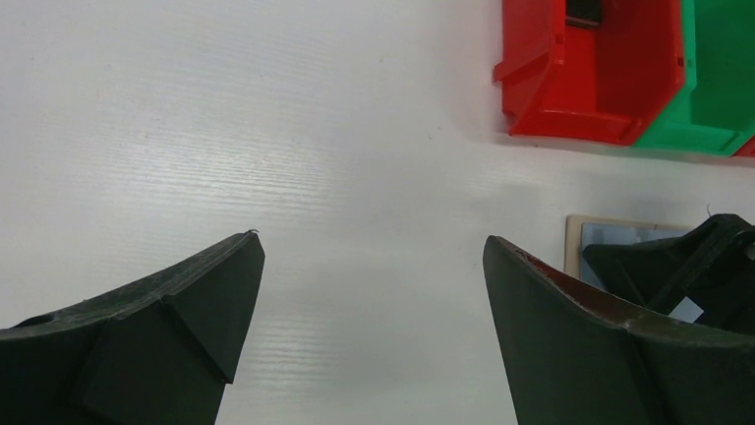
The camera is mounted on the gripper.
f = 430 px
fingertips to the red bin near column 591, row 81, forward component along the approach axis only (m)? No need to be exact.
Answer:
Around 0.25 m.
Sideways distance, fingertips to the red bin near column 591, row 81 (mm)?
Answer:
Right: 191 mm.
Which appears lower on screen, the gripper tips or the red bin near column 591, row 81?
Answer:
The gripper tips.
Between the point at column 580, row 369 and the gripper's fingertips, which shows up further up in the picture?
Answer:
The gripper's fingertips.
